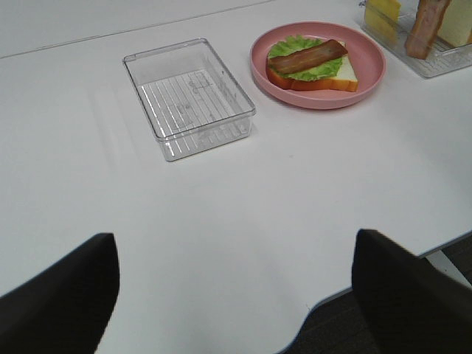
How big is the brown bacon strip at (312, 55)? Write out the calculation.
Real size ~ 12.3 cm
Opposite edges: (273, 68), (344, 46)
Apparent size = sqrt((344 - 273)**2 + (68 - 46)**2) = 74 px
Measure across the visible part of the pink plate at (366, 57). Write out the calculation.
Real size ~ 20.3 cm
Opposite edges: (251, 65), (385, 65)
Apparent size = 385 - 251 = 134 px
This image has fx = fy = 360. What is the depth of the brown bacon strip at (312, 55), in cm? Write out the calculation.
Depth = focal length * real size / apparent size = 360 * 12.3 / 74 = 59.8 cm
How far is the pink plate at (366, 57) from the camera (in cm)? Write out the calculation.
Depth = focal length * real size / apparent size = 360 * 20.3 / 134 = 54.5 cm
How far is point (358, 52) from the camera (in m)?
0.605
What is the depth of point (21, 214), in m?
0.420
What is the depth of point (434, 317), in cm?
7.7
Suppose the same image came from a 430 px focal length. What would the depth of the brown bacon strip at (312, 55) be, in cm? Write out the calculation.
Depth = focal length * real size / apparent size = 430 * 12.3 / 74 = 71.5 cm
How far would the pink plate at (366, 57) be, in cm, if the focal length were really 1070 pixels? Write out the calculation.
Depth = focal length * real size / apparent size = 1070 * 20.3 / 134 = 162.1 cm
